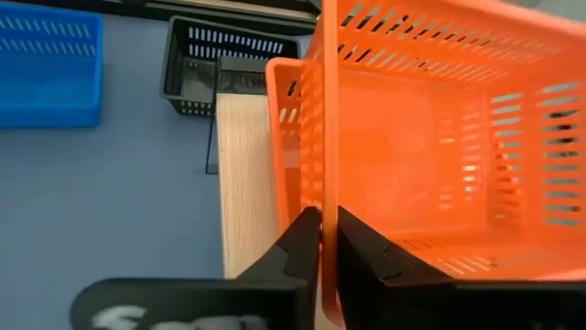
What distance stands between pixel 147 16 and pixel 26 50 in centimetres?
13.2

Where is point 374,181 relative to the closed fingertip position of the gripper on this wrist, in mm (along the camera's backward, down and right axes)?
(-76, -9, 40)

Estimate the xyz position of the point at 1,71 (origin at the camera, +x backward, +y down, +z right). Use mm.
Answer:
(-294, -95, -292)

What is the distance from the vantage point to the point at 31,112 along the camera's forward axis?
10.19 inches

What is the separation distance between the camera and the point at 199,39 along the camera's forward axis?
0.349 meters

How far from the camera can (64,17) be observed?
29.0 centimetres

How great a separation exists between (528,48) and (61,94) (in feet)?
1.295

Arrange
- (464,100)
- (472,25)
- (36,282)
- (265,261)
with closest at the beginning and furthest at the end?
(265,261), (472,25), (464,100), (36,282)

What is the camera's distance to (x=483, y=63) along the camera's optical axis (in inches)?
7.01

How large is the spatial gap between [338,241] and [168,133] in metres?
0.284

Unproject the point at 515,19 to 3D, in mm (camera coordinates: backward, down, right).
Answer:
(-135, -67, 102)

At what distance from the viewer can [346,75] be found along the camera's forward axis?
0.597ft

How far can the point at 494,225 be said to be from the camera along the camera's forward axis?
0.667ft

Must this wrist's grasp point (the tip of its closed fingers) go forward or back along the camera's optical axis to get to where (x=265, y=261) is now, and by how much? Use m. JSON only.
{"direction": "back", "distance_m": 0.044}

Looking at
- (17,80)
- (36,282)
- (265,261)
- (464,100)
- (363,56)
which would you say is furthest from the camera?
(17,80)

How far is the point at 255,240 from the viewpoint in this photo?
16.0cm

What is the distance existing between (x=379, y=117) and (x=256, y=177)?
0.086m

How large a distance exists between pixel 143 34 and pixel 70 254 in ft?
0.848

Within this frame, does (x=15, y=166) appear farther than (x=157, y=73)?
No

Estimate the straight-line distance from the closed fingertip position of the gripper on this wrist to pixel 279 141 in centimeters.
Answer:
5.7

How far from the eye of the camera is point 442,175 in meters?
0.200

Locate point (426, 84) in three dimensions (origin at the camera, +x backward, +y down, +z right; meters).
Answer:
(-0.200, -0.055, 0.090)

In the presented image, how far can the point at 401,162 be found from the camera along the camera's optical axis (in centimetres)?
19.2

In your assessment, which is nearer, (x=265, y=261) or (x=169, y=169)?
(x=265, y=261)

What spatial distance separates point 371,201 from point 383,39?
0.302 ft

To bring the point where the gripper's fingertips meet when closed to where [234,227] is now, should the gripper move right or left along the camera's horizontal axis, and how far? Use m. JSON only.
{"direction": "left", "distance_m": 0.042}

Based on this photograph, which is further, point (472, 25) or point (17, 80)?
point (17, 80)
